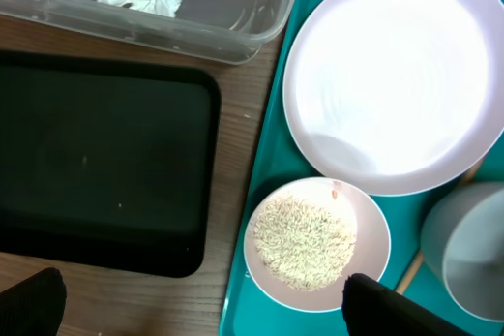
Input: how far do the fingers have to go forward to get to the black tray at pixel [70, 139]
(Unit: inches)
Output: approximately 8.9 in
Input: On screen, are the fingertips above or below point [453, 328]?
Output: above
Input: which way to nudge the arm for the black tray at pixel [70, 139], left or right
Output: left
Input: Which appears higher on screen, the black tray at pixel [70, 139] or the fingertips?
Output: the black tray at pixel [70, 139]
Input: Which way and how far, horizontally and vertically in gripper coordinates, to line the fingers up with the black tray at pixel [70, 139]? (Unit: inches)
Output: left: 5.3 in, down: 1.3 in
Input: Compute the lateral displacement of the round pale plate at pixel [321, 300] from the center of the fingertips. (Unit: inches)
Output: right: 4.1 in
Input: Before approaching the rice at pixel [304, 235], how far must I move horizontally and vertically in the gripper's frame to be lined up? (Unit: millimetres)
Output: right: 93 mm, down: 108 mm
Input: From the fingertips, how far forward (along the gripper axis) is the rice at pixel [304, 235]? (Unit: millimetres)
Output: approximately 168 mm
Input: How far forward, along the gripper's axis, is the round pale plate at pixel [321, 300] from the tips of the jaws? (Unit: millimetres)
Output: approximately 131 mm
